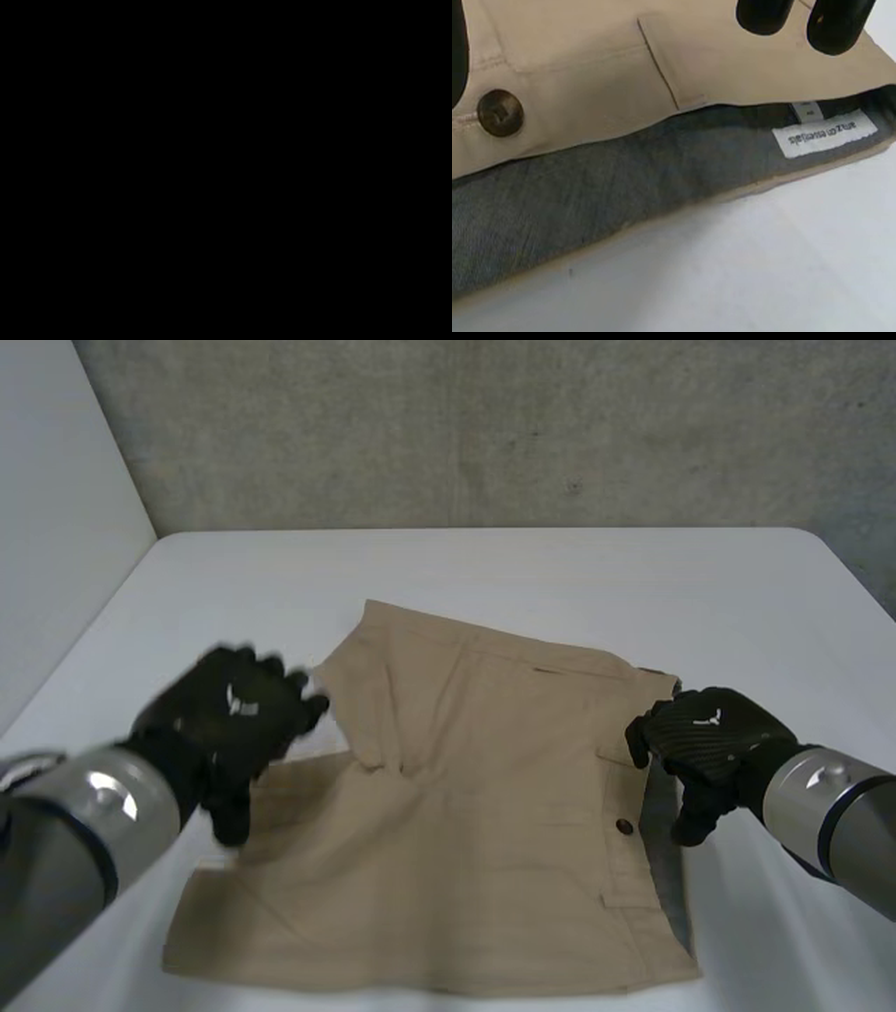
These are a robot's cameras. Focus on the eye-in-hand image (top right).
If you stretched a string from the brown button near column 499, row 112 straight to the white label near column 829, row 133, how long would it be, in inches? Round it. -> 7 inches
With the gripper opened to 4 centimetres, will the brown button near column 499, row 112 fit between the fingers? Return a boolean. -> true
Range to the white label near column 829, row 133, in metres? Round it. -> 0.28 metres
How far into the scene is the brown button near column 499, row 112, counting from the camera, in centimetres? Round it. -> 19 centimetres
